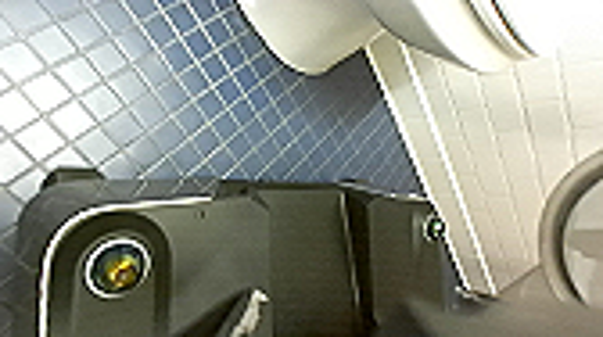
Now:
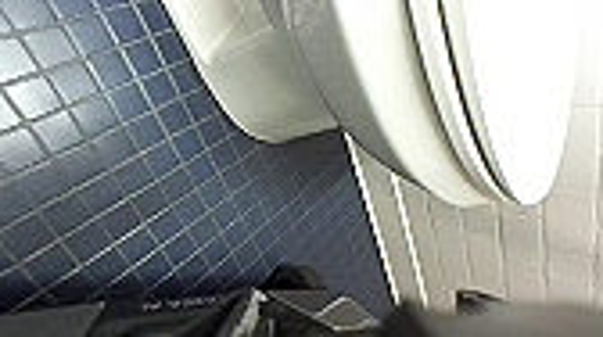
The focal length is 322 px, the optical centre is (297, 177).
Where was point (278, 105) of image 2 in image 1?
[317, 29]
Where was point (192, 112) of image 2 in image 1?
[245, 51]
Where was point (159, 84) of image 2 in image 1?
[216, 27]
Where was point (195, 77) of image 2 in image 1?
[243, 20]
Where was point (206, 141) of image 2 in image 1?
[259, 74]
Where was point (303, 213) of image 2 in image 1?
[346, 137]
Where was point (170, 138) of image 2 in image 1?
[231, 72]
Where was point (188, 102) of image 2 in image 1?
[242, 41]
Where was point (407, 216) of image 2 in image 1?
[439, 132]
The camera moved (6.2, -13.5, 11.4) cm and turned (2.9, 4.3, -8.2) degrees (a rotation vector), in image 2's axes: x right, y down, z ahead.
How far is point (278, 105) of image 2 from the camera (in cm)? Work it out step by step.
Match in image 1: (317, 29)
Lens distortion: small
Corrected for the turn = (317, 29) rotated by (-2.9, -4.3, 8.2) degrees = (312, 51)
Disparity in y = 51 - 105 = -54 px
Pixels from centre = 51 - 177 = -126 px
Depth = (focal length * move down - pixels from centre * move ahead) / disparity = (322 * (-13.5) - (-126) * 11.4) / (-54) = (-4347 - (-1436.4)) / (-54) = -2910.6 / (-54) = 53.9 cm
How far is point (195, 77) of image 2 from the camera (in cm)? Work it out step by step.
Match in image 1: (243, 20)
Lens distortion: small
Corrected for the turn = (243, 20) rotated by (-2.9, -4.3, 8.2) degrees = (241, 30)
Disparity in y = 30 - 77 = -47 px
Pixels from centre = 30 - 177 = -147 px
Depth = (focal length * move down - pixels from centre * move ahead) / disparity = (322 * (-13.5) - (-147) * 11.4) / (-47) = (-4347 - (-1675.8)) / (-47) = -2671.2 / (-47) = 56.8 cm
